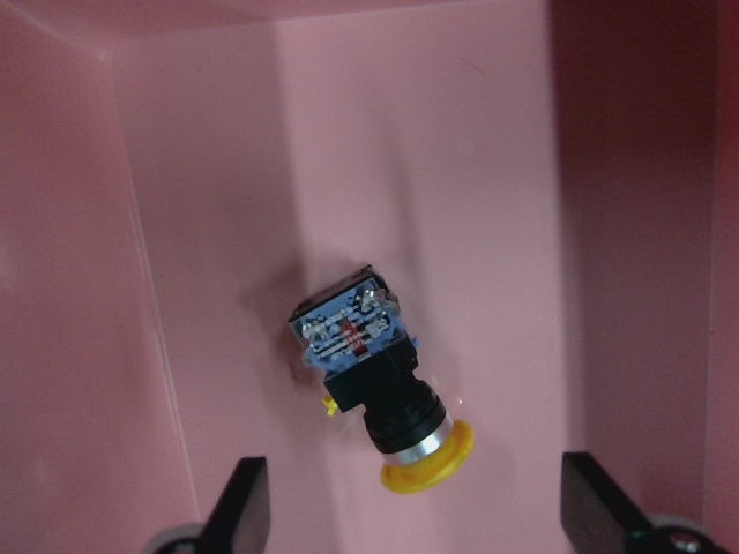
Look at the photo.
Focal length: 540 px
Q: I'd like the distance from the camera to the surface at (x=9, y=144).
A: I'd estimate 0.138 m.
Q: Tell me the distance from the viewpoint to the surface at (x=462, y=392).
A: 0.218 m or so.
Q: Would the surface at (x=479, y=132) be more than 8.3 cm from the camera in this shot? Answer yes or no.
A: yes
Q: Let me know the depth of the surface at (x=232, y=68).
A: It's about 0.190 m away.
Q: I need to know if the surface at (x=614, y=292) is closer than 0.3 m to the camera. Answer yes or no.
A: yes
